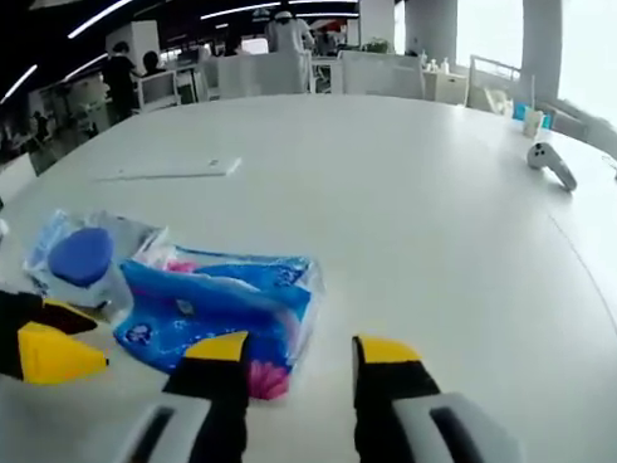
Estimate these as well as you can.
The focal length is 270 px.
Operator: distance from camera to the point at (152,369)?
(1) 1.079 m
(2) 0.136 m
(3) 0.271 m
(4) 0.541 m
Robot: (2) 0.136 m
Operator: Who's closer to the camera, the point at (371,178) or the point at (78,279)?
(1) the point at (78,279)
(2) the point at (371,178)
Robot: (1) the point at (78,279)
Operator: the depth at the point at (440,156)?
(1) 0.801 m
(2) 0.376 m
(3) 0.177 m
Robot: (2) 0.376 m
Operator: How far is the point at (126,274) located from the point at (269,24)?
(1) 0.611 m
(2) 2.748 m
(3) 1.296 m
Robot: (2) 2.748 m
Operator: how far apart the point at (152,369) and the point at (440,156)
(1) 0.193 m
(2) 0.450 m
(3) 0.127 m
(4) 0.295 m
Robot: (2) 0.450 m
